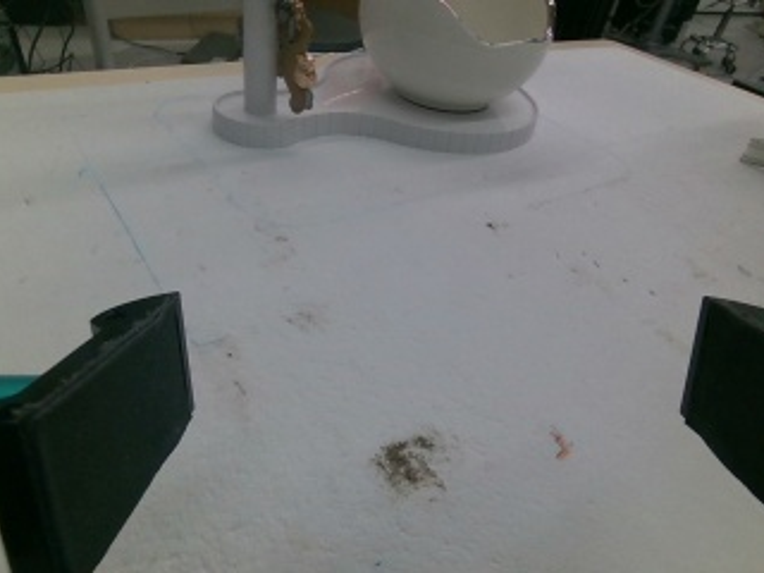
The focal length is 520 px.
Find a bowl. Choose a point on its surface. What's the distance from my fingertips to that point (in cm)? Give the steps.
Where the fingertips would meet: at (428, 320), depth ~ 11.4 cm
Bowl: at (457, 51), depth ~ 32.1 cm
Forward = object depth - fingertip depth = 32.1 - 11.4 = 20.7 cm
Right of the fingertips ~ 3.5 cm
Down from the fingertips ~ -15.3 cm
Straight-line distance = sqrt(forward**2 + right**2 + down**2) = sqrt(20.7**2 + 3.5**2 + (-15.3)**2) = 26.0 cm
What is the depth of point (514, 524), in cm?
15.7
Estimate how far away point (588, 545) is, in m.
0.155
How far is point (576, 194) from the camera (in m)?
0.331
